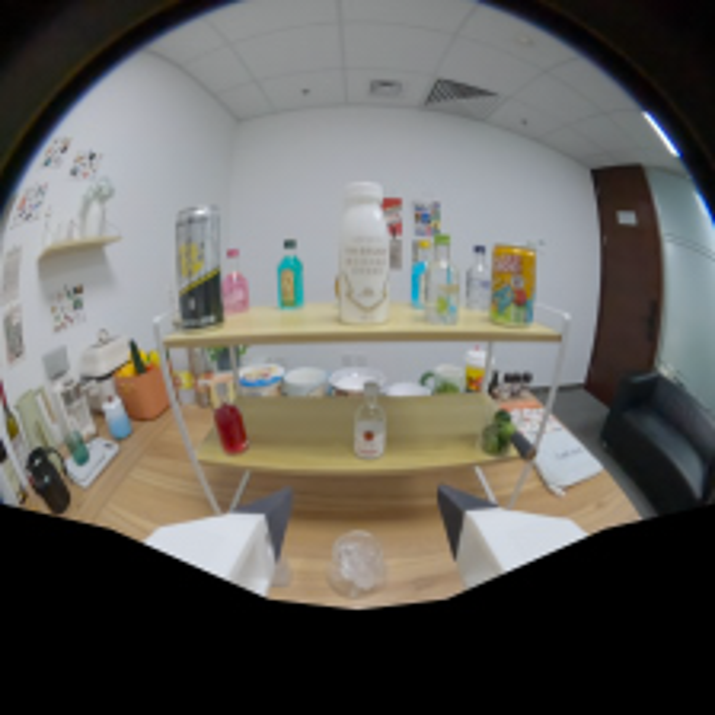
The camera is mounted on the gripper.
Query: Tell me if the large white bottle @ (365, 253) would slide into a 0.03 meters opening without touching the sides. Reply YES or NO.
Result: NO.
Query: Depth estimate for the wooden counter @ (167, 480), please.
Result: 0.453 meters.
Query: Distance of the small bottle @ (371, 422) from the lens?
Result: 0.319 meters.
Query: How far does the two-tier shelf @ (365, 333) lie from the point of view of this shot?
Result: 0.265 meters.
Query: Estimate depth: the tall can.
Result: 0.254 meters.
